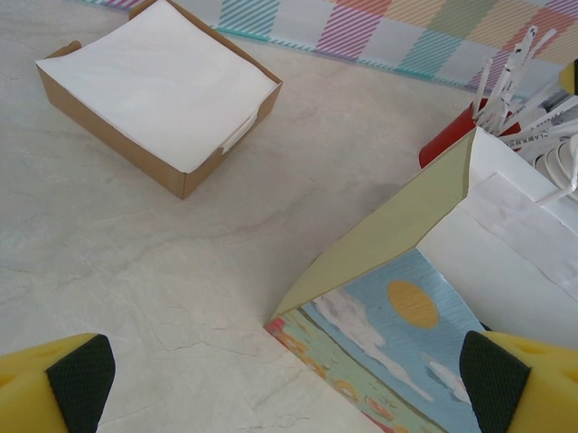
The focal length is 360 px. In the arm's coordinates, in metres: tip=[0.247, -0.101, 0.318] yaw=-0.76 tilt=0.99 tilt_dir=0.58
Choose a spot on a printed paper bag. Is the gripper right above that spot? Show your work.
Printed paper bag: at (374, 316)
Where the gripper would land: (184, 392)
Offset right in the image ≈ 0.094 m
Offset up in the image ≈ 0.037 m
Image right, in the arm's axes = (cos(yaw), sin(yaw)) = (cos(-0.76), sin(-0.76)) = (0.725, -0.689)
Image up, in the arm's axes = (-sin(yaw), cos(yaw)) = (0.689, 0.725)
Move = offset right × image right + offset up × image up = 0.094 × (0.725, -0.689) + 0.037 × (0.689, 0.725) = (0.094, -0.038) m
Goal = tip + move = (0.247, -0.101) + (0.094, -0.038) = (0.341, -0.139) m
Distance to move = √(0.094² + (-0.038)²) = 0.101 m
Lined up (within 0.02 m)? 0.101 ≥ 0.02, so no
